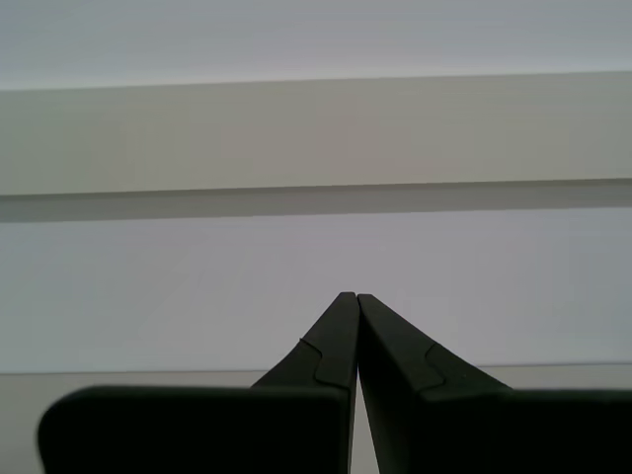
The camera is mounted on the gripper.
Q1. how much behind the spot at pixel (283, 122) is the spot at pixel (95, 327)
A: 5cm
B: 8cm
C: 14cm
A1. C

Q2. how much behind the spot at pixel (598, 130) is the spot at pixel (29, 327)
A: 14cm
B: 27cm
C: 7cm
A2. A

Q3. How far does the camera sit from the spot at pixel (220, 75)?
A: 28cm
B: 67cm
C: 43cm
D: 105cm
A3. C

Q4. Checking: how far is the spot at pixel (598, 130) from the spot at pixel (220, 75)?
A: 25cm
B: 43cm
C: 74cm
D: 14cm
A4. B

